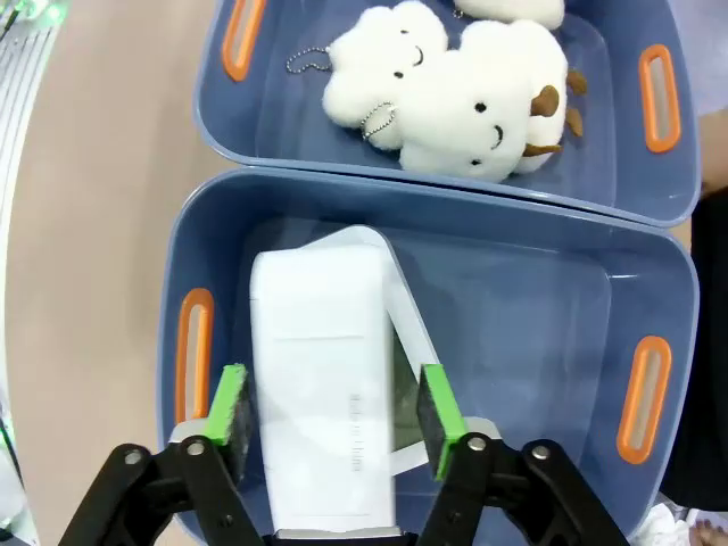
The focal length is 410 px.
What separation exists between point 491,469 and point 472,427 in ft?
0.060

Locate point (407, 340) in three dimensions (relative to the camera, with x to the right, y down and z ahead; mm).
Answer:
(22, 30, 208)

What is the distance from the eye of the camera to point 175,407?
18.6cm

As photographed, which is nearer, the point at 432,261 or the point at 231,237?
the point at 231,237

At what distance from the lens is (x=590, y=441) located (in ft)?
0.833

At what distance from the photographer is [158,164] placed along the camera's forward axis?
27.1 centimetres

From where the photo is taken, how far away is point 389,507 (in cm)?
15.9

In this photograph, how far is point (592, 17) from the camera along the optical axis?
24.8 cm

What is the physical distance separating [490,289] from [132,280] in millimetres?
254

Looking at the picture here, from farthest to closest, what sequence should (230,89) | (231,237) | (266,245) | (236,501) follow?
(266,245)
(231,237)
(230,89)
(236,501)

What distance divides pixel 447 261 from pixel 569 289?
0.090m

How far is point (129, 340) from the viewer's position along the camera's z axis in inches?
10.62

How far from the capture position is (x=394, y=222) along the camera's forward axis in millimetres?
245

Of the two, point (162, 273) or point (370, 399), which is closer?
point (370, 399)

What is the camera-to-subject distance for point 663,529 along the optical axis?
0.675 meters

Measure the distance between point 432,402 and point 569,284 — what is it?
187 millimetres

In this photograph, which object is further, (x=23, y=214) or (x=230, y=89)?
(x=23, y=214)

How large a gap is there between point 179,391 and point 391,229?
0.524ft

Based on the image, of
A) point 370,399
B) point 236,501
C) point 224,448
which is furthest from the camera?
point 370,399

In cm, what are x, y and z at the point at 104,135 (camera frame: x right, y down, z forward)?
(-21.0, -11.7, 27.2)

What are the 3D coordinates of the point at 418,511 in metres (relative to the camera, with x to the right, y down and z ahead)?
(0.036, 0.154, 0.245)

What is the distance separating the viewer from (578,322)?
0.860 ft
